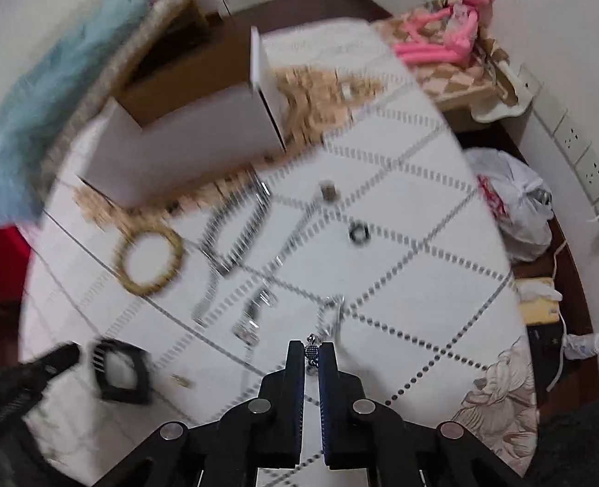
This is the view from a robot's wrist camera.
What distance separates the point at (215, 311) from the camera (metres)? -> 0.190 m or so.
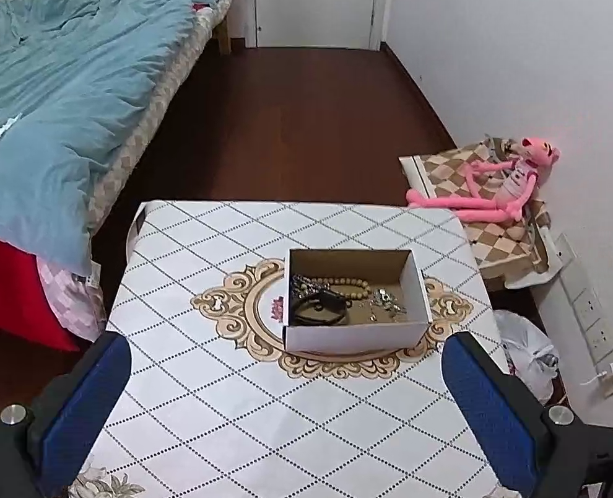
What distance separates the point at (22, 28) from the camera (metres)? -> 1.293 m or so.
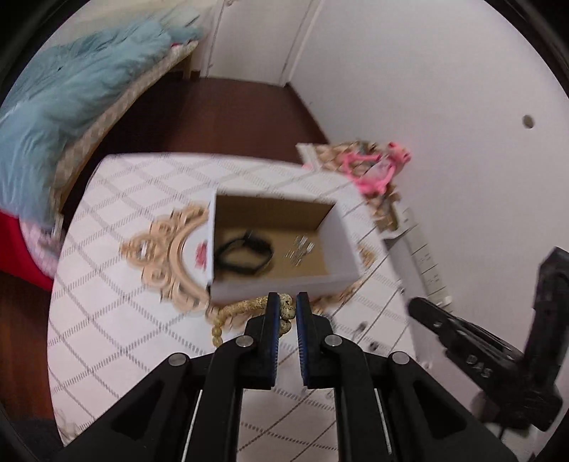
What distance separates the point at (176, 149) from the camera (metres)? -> 1.008 m or so.
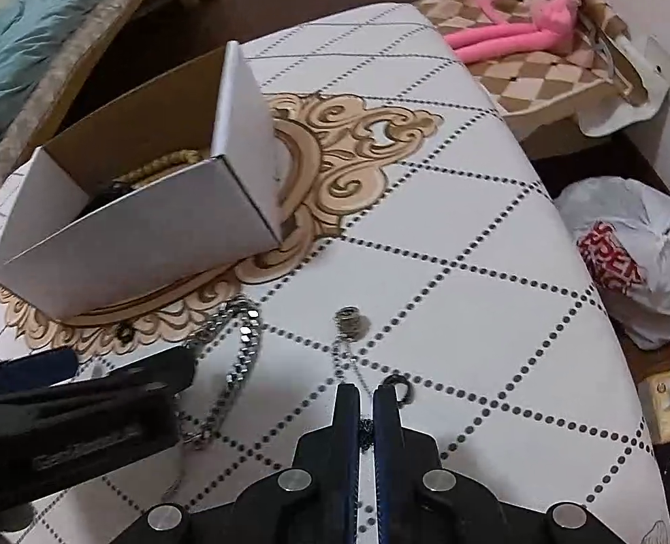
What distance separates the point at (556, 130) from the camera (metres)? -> 0.560 m or so.
